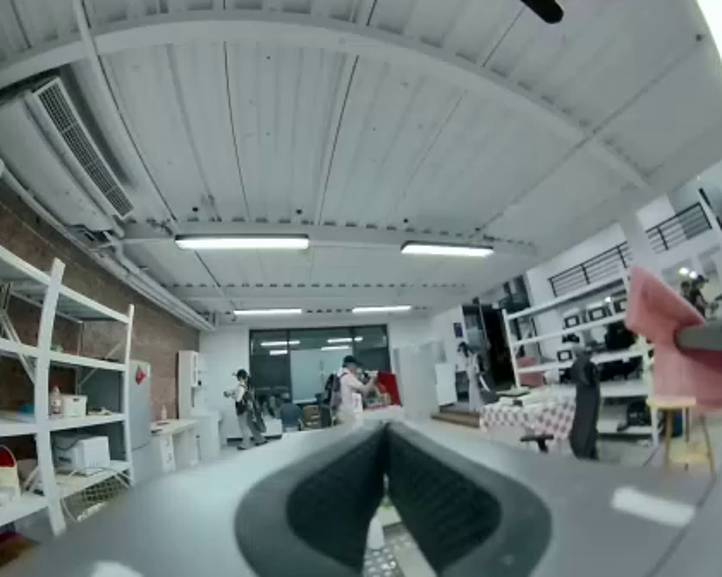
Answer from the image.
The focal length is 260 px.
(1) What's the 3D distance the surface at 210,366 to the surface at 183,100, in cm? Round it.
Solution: 536
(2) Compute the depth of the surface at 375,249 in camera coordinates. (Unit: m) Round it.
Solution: 3.48
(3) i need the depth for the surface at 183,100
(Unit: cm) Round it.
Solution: 125
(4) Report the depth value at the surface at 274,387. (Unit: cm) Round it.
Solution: 528
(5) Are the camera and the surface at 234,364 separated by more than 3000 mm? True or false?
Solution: true
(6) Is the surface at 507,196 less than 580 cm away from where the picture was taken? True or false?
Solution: true
